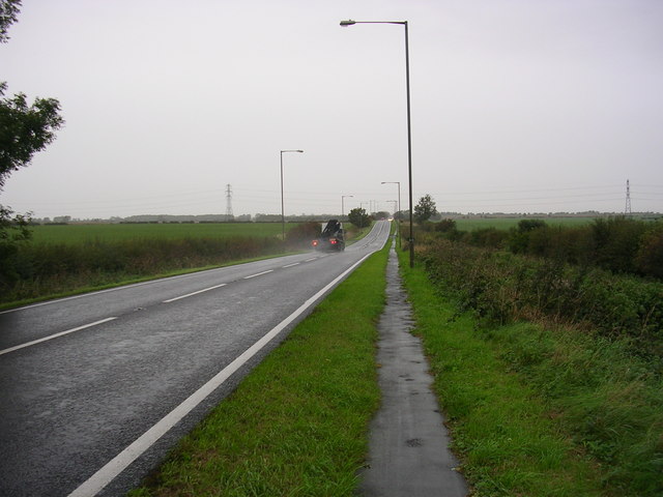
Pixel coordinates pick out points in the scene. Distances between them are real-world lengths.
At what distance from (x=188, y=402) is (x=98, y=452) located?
116cm

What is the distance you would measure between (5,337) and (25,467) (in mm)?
5336

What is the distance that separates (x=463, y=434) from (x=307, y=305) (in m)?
7.19

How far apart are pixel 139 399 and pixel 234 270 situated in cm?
1678

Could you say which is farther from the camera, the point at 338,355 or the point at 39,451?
the point at 338,355

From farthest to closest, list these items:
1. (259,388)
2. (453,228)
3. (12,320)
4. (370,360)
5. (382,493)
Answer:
(453,228) → (12,320) → (370,360) → (259,388) → (382,493)

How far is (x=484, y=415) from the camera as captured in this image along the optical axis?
14.8 ft

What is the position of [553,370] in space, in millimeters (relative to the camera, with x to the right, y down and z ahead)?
(2476, 1356, 5566)

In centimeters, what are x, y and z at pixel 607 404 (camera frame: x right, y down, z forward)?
(238, 134, 431)

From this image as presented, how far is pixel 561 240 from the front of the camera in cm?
3341

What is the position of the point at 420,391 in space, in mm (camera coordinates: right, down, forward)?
(965, 1563, 5441)

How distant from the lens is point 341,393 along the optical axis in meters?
5.03

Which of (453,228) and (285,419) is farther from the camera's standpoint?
(453,228)

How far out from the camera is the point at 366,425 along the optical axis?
4.45 m

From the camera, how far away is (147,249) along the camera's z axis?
28.0m

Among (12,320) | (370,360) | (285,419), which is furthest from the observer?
(12,320)

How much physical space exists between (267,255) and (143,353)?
3361 cm

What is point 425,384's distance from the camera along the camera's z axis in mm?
5711

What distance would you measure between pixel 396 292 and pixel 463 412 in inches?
371

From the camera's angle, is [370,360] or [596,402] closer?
[596,402]

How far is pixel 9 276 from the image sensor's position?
15930mm

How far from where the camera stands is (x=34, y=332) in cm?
829

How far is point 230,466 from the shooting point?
3.54 meters
